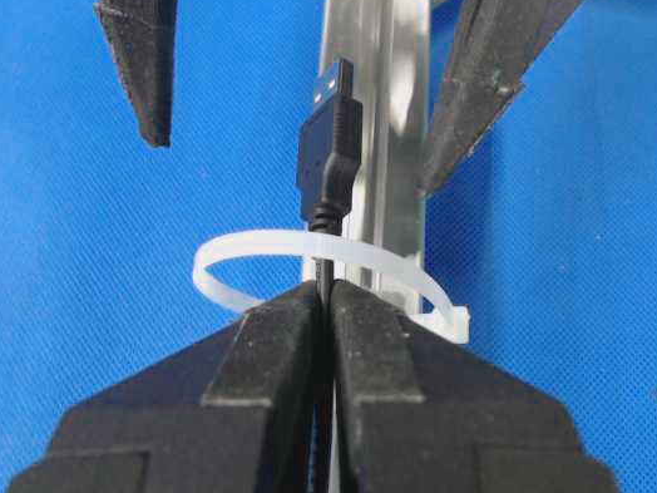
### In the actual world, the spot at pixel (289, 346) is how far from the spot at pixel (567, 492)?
It's about 4.9 centimeters.

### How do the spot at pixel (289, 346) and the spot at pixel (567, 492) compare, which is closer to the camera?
Looks like the spot at pixel (567, 492).

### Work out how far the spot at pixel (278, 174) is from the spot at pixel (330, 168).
Close to 9.0 centimeters.

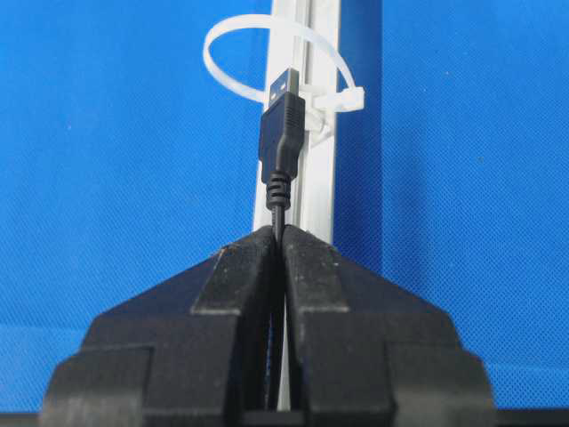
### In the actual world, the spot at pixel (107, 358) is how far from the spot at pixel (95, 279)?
It's about 15.5 centimeters.

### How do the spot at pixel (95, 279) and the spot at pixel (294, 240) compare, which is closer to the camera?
Looks like the spot at pixel (294, 240).

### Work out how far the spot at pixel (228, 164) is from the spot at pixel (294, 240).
Close to 12.4 centimeters.

